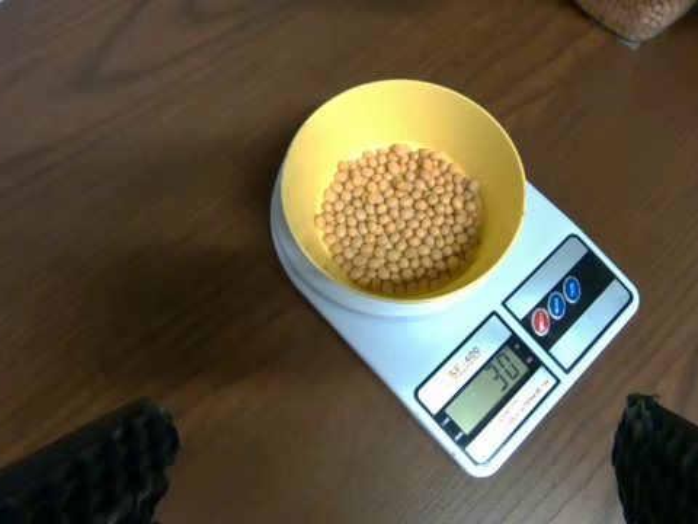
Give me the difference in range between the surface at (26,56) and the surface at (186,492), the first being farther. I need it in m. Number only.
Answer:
0.104
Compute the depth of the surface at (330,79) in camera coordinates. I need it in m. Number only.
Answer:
0.353
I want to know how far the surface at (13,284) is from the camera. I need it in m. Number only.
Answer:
0.310
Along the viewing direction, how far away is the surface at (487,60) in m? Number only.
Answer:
0.354
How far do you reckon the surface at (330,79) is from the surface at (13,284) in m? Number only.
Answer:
0.246
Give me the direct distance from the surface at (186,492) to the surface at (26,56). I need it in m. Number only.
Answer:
0.328
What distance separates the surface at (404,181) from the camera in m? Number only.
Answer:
0.281
